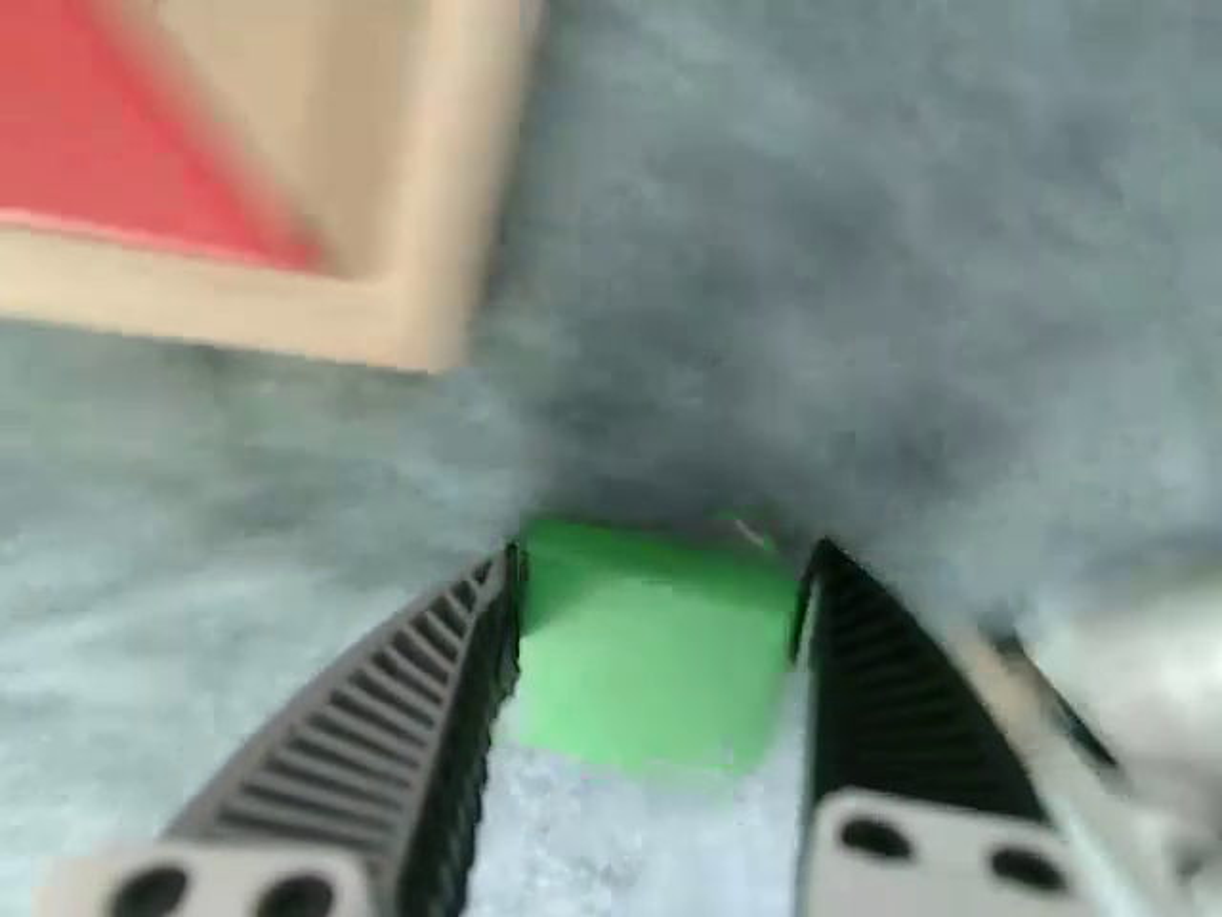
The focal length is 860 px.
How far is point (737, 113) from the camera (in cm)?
9.7
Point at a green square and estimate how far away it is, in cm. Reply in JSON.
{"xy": [659, 633], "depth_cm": 11.6}
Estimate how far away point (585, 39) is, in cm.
9.2
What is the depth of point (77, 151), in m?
0.082
